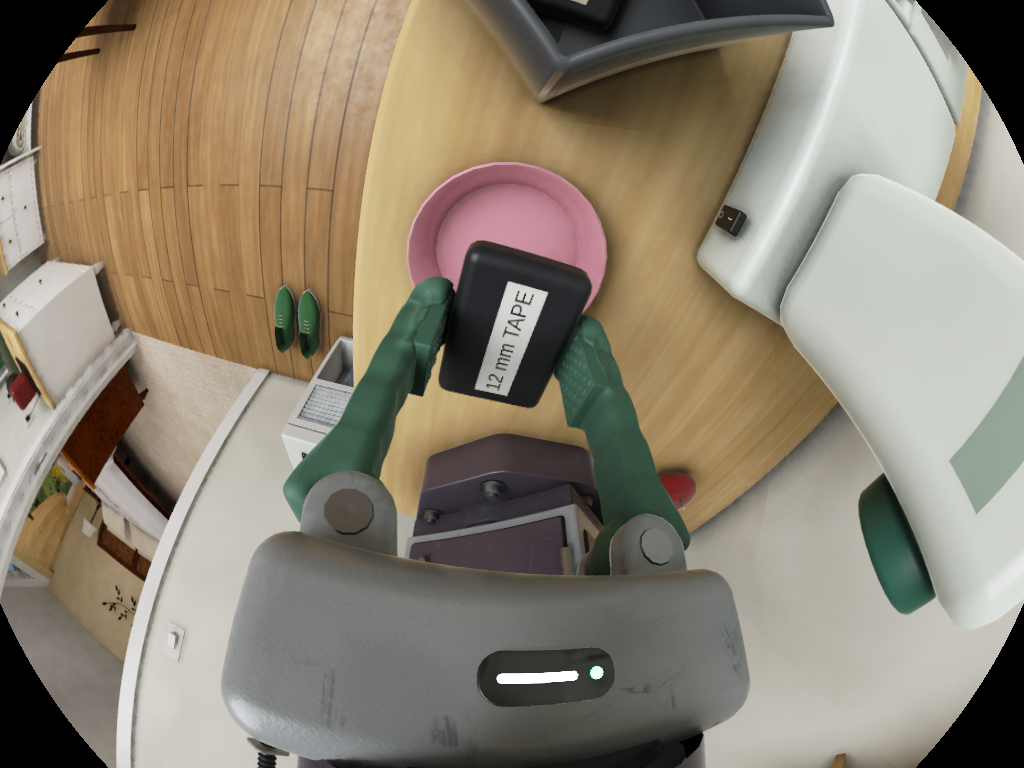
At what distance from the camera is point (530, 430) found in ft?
1.050

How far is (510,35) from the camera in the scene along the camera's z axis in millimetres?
78

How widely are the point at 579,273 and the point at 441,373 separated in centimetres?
6.8

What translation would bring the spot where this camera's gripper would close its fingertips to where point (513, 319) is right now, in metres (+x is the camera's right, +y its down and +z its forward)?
(0.002, -0.001, -0.017)

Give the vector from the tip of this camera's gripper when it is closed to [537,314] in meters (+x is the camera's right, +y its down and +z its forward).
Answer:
(0.011, -0.002, -0.019)

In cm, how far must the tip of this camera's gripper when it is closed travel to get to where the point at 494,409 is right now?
17.3

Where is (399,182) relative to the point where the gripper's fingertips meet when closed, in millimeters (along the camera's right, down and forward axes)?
(-67, -101, 37)

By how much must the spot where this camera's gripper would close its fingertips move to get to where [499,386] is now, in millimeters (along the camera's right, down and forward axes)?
(-3, 23, 4)

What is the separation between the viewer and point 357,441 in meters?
0.066

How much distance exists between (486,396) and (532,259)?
0.061 meters

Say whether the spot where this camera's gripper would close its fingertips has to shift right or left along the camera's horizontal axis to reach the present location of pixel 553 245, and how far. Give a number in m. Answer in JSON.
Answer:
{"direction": "right", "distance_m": 0.028}

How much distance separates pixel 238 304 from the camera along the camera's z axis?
1.033 m

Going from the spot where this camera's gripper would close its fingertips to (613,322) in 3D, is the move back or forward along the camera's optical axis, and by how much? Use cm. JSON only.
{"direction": "forward", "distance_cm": 10.6}

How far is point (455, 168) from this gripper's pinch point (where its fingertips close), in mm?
114

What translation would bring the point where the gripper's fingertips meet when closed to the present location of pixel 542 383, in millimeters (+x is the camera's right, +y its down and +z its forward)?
(14, 22, 4)

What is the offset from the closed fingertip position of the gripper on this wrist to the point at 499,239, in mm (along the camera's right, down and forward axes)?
(-6, -68, 61)

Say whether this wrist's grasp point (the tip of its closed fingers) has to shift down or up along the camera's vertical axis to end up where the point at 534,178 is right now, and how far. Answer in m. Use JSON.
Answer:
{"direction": "up", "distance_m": 0.091}

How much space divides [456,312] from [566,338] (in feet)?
0.136

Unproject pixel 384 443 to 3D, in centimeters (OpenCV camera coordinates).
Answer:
(-3.1, 1.5, 7.8)

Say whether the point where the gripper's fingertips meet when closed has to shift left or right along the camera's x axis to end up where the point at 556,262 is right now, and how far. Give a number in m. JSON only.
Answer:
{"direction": "right", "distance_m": 0.017}
